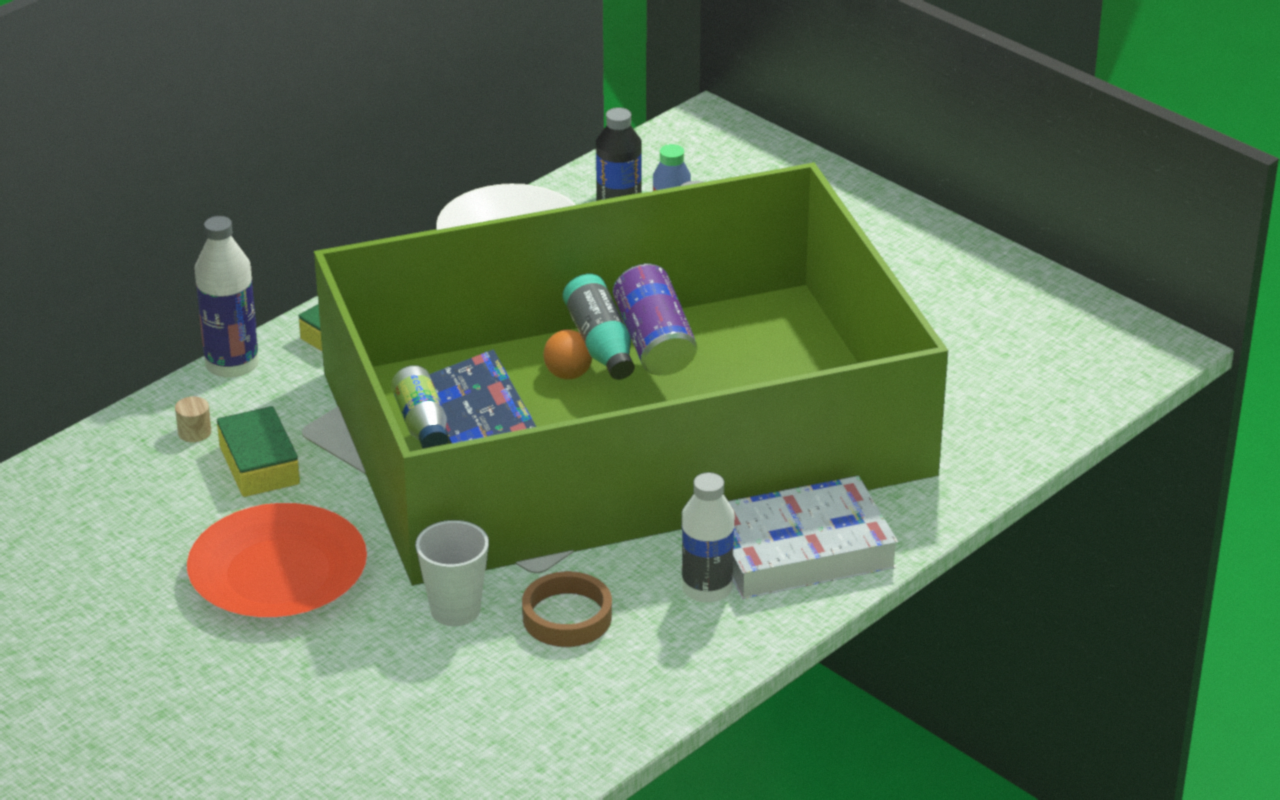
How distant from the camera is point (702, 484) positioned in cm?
299.9

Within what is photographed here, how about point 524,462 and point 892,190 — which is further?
point 892,190

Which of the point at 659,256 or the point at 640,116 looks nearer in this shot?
the point at 659,256

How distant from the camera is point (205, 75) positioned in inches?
138.99

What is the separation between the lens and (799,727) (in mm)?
4172

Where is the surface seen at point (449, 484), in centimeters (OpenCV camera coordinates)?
(-19.6, 8.7, 302.2)

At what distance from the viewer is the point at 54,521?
124.89 inches

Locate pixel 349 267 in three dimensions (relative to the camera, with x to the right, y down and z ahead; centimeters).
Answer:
(-32.7, -14.9, 330.7)

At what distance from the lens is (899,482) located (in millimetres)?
3222

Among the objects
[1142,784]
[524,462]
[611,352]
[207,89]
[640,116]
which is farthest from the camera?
[640,116]

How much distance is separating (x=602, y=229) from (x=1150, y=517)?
80.4 centimetres

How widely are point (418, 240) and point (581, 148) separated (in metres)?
0.83

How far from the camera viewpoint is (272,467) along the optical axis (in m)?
3.19

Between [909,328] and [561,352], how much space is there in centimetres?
40.5

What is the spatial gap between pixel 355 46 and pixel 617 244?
0.51 meters

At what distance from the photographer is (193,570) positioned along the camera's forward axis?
3.08 meters

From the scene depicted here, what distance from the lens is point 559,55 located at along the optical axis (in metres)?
3.99
